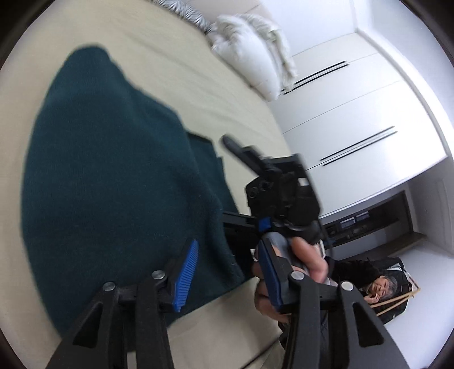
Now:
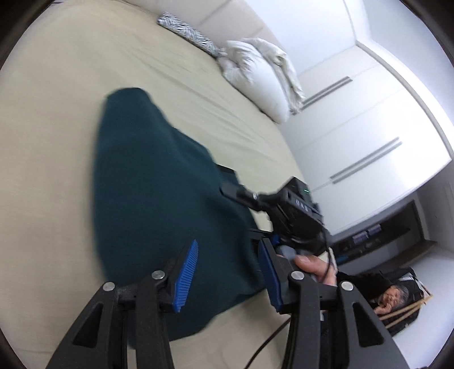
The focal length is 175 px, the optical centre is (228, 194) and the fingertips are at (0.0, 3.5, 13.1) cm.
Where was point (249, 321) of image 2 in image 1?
[227, 318]
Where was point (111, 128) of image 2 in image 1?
[58, 88]
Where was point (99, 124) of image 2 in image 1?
[51, 88]
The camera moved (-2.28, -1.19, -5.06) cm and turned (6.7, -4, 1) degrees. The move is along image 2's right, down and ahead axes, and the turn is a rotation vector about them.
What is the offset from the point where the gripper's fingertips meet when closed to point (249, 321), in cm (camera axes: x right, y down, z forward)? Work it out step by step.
Same point in image 1: (227, 318)
Lens distortion: too large to triangulate
Estimated depth ~ 22.3 cm
Right of the camera ~ 3.3 cm
Down from the camera ~ 20.4 cm
Offset = (right, down, depth) - fingertips = (3.3, 20.4, 22.3) - (0.0, 3.5, 13.1) = (3.3, 16.9, 9.2) cm
Is that point where the fingertips would close? no
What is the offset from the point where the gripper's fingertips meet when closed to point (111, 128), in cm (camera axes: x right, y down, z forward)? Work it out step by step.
Same point in image 1: (58, 88)
Lens distortion: too large to triangulate
Estimated depth ~ 17.7 cm
Right of the camera ~ -15.1 cm
Down from the camera ~ -8.5 cm
Offset = (right, down, depth) - fingertips = (-15.1, -8.5, 17.7) - (0.0, 3.5, 13.1) = (-15.1, -12.0, 4.6) cm
Is that point where the fingertips would close? no
